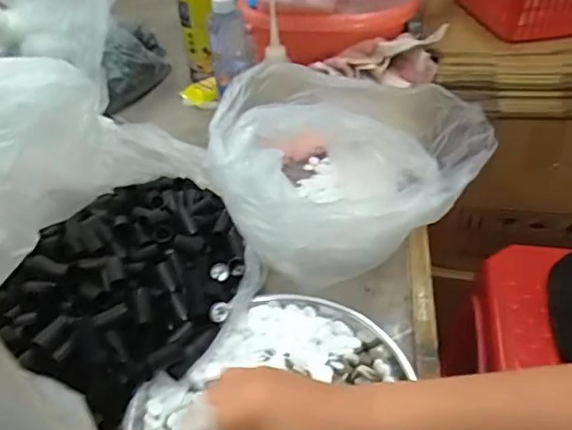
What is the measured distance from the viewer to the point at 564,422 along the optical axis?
0.33 meters

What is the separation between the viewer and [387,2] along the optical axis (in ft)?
2.62

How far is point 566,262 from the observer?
73.9cm

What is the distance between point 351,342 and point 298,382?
15.7cm

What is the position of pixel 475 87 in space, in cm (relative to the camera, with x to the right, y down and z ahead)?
(26.1, -17.4, 75.2)

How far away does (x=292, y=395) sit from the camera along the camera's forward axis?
1.081ft

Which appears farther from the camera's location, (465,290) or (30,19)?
(465,290)

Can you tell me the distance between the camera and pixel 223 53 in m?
0.81

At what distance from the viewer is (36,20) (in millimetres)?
831

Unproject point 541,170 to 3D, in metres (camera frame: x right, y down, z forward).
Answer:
(0.386, -0.068, 0.832)

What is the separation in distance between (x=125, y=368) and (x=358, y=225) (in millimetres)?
239

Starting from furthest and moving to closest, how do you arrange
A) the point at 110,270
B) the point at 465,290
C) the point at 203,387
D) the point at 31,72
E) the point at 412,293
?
the point at 465,290, the point at 412,293, the point at 110,270, the point at 203,387, the point at 31,72

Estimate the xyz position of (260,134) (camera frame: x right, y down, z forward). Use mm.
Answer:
(-28, -86, 581)

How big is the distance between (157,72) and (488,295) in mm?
642

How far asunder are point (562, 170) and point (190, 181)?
567mm

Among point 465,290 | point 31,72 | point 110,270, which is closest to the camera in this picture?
point 31,72

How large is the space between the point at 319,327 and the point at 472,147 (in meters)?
0.24

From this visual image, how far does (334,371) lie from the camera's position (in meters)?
0.45

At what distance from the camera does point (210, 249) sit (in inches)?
20.78

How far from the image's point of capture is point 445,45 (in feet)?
2.52

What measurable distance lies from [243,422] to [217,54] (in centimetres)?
62.4

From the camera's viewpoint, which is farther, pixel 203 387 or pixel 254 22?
pixel 254 22

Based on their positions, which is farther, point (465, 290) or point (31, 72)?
point (465, 290)
